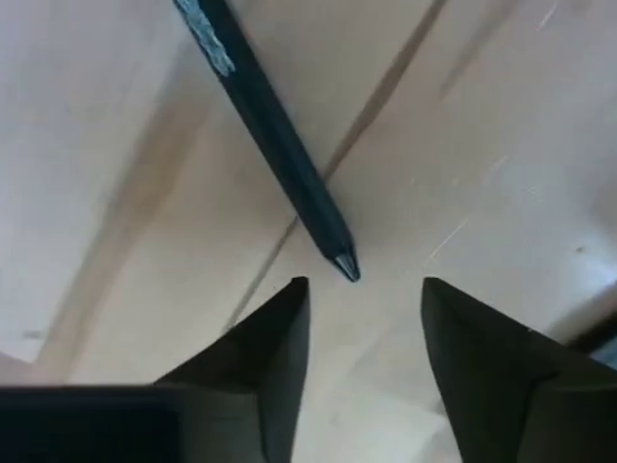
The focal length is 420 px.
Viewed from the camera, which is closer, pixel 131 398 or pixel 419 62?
pixel 131 398

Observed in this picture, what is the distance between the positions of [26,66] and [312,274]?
0.087 m

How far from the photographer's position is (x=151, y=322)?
12.9 cm

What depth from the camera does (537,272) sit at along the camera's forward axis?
0.126 m

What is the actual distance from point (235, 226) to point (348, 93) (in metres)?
0.047

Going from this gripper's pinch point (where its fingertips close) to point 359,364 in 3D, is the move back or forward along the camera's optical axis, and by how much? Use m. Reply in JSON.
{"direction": "forward", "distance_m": 0.029}

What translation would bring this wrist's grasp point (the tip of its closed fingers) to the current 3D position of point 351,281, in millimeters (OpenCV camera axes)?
(-5, -4, 17)

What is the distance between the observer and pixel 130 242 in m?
0.119

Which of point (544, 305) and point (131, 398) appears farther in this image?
point (544, 305)

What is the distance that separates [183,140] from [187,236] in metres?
0.026

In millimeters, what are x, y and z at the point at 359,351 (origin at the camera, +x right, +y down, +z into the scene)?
(17, 39, 135)

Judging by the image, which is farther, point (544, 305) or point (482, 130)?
point (544, 305)

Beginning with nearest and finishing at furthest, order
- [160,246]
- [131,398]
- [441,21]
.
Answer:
[131,398]
[441,21]
[160,246]

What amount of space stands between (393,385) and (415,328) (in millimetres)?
24

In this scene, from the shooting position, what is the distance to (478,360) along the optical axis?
75 millimetres

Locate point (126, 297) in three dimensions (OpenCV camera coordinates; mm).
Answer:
(-53, 19, 125)

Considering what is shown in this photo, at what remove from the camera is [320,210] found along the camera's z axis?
114 millimetres

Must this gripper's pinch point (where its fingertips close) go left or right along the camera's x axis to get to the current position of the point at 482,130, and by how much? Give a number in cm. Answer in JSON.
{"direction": "right", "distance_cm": 2.8}

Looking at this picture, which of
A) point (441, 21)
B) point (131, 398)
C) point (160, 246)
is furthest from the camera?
point (160, 246)

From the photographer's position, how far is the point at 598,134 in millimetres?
109

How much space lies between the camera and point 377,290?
4.98 inches

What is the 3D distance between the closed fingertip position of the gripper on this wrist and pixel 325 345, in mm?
34

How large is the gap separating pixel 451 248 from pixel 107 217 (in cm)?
9.7

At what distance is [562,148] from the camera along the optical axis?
110 millimetres

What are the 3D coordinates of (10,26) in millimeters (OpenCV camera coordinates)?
(-66, -46, 98)

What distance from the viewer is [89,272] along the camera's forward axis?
12.2 cm

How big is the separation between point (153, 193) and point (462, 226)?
8.6cm
